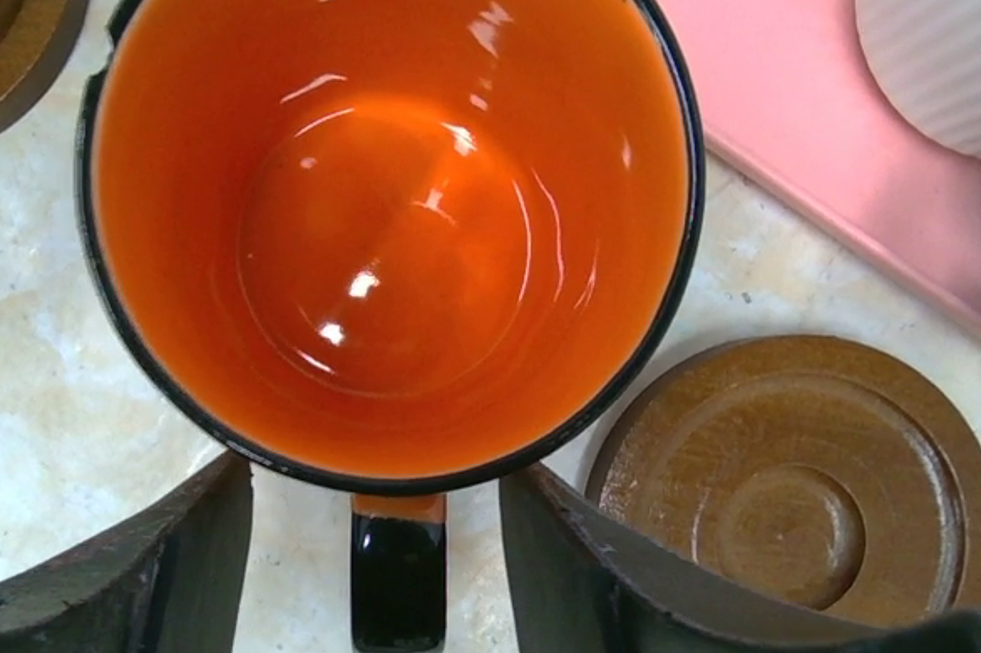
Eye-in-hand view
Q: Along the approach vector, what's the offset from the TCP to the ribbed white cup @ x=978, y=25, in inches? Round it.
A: 3
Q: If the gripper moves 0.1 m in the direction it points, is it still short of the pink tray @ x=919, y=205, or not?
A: no
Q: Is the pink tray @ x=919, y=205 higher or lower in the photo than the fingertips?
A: higher
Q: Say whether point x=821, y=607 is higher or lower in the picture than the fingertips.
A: lower
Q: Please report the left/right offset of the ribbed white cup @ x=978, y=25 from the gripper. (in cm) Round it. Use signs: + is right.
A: +13
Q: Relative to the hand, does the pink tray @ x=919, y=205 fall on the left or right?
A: right
